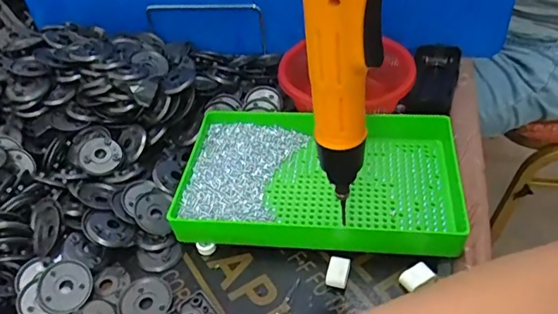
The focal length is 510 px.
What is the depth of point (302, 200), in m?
0.458
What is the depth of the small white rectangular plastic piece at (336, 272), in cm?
41.4
